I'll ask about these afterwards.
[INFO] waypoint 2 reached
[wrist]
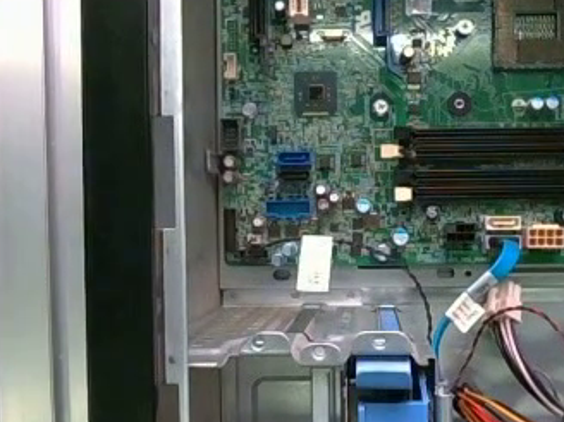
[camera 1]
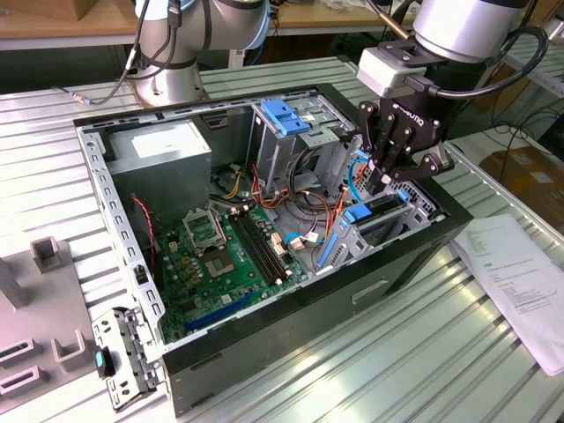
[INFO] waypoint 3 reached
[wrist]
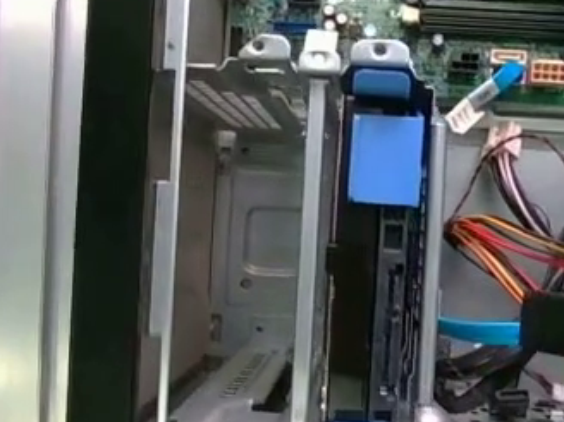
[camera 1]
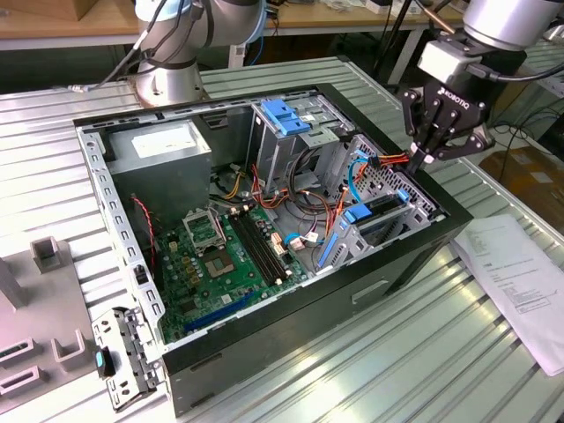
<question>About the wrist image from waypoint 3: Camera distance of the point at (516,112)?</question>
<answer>34.0 centimeters.</answer>
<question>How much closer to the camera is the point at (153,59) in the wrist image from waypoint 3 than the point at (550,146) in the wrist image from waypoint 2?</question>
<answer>12.9 centimeters.</answer>
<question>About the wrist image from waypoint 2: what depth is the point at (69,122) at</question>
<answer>37.9 centimeters.</answer>
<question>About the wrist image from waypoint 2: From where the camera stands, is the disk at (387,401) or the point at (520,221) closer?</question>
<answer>The disk at (387,401).</answer>
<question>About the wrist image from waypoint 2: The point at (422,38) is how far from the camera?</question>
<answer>33.8 centimeters.</answer>
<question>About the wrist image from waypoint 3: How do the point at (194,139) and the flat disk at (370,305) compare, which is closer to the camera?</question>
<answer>The flat disk at (370,305).</answer>
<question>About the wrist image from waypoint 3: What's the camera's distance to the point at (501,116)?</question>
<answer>34.3 centimeters.</answer>
